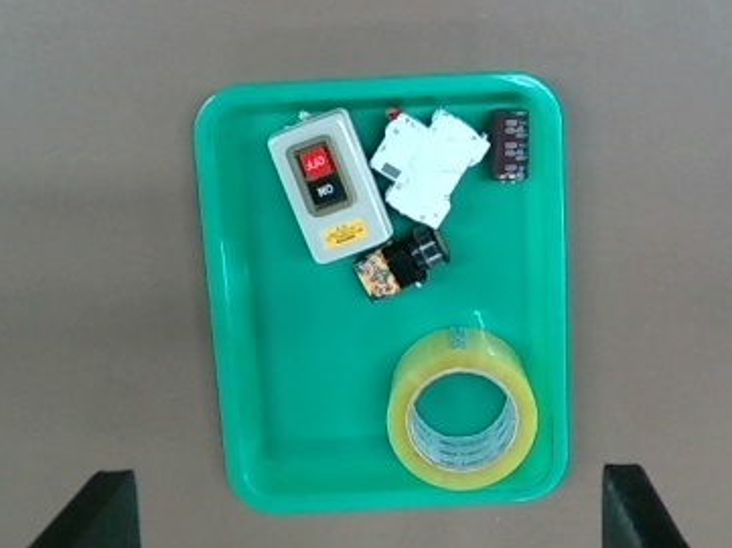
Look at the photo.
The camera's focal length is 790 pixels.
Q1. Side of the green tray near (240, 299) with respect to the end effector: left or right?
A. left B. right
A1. A

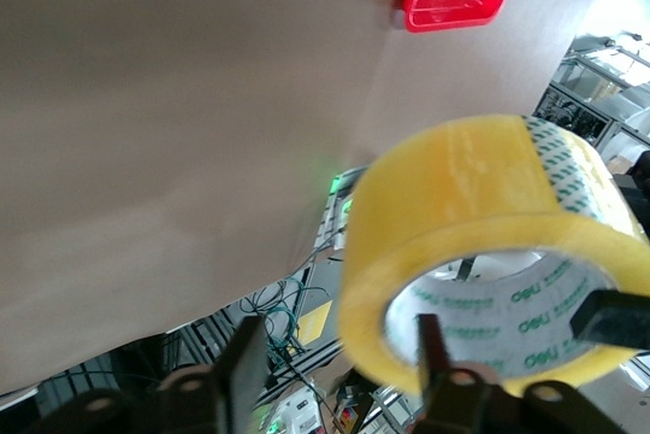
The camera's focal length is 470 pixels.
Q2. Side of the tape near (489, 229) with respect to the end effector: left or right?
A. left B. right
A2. B

